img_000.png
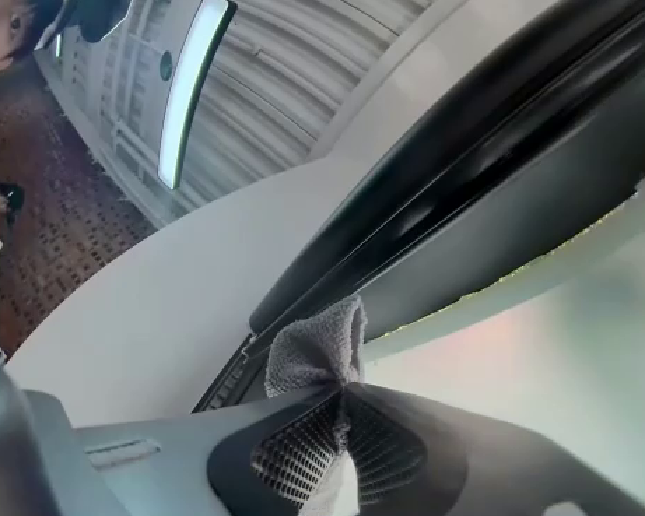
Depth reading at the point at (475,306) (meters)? 0.122 meters.
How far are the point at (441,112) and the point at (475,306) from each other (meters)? 0.128 meters.
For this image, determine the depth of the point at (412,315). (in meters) 0.164 meters.
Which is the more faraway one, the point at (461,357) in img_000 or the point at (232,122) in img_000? The point at (232,122) in img_000.
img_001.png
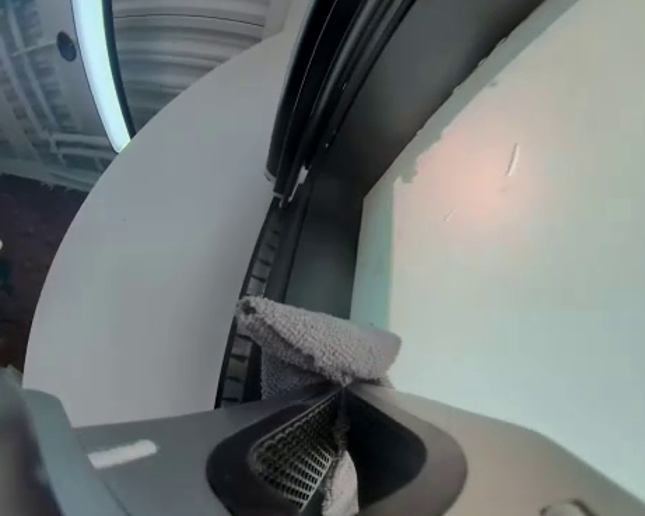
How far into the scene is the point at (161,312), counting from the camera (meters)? 0.216 meters.
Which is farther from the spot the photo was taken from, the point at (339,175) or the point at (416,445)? The point at (339,175).
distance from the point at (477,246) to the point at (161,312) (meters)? 0.299 meters.
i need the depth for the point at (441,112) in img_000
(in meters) 0.100 meters.
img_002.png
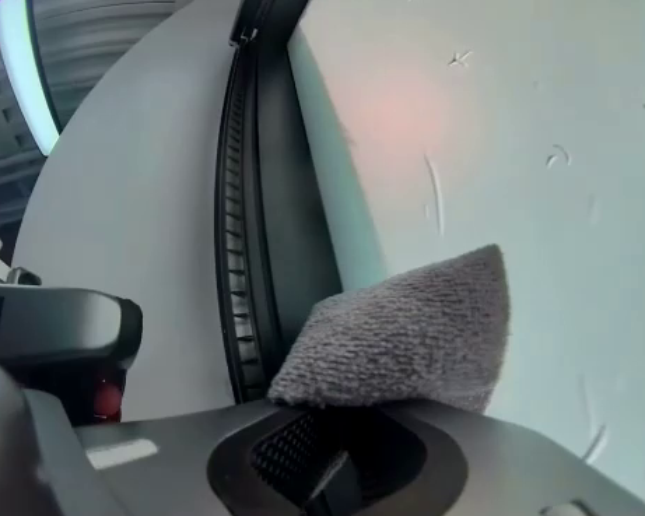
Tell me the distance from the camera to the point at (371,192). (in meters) 0.141 meters.
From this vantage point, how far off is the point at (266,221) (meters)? 0.167 meters.
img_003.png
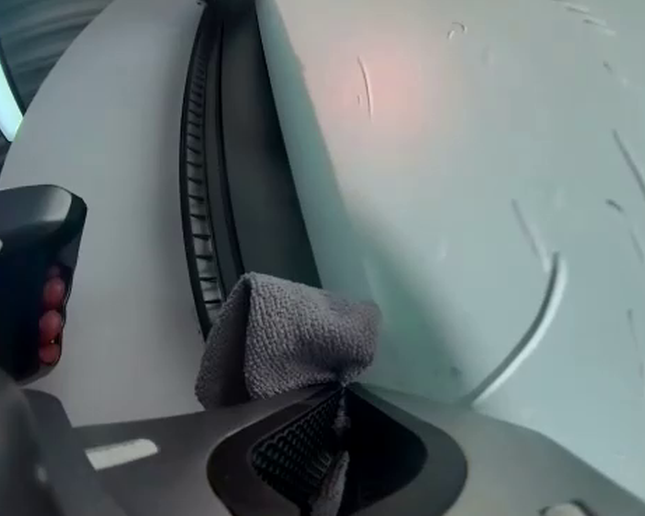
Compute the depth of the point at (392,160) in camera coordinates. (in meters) 0.102 meters.
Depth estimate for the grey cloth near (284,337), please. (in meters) 0.092 meters.
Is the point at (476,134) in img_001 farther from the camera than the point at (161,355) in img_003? No.
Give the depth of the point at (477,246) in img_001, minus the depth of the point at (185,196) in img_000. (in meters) -1.706 meters.
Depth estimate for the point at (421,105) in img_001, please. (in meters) 0.132 meters.
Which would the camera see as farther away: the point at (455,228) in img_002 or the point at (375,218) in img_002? The point at (375,218) in img_002.
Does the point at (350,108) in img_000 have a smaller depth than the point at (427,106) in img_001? No.
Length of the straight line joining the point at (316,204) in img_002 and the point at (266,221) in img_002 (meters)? 0.052 meters.
